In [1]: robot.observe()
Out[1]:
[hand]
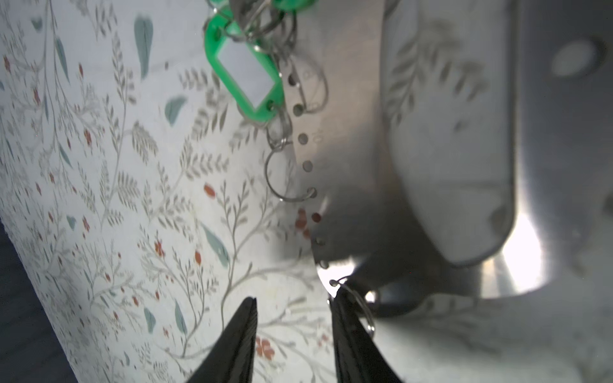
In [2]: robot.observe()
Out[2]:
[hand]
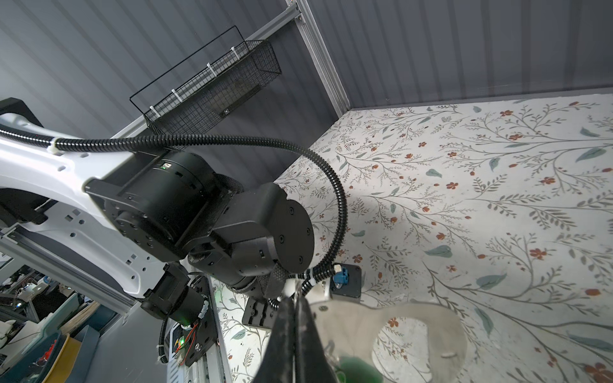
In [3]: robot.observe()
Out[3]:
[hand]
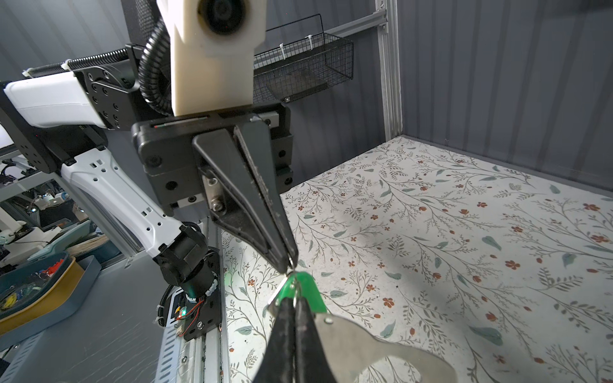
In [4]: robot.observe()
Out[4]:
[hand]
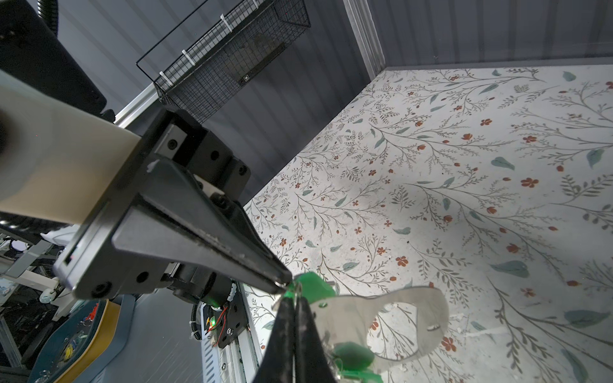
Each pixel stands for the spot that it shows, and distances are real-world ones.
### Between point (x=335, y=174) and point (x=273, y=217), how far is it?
Somewhere around 195mm.

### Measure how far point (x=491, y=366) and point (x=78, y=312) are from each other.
My estimate is 1014mm.

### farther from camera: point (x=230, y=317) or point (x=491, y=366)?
Point (x=230, y=317) is further away.

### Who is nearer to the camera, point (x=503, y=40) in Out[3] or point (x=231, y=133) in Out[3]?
Point (x=231, y=133) in Out[3] is in front.

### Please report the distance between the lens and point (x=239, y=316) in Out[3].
407mm or so.

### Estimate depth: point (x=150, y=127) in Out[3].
About 122mm from the camera.

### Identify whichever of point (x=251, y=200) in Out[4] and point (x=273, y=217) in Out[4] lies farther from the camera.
The more distant is point (x=251, y=200) in Out[4].

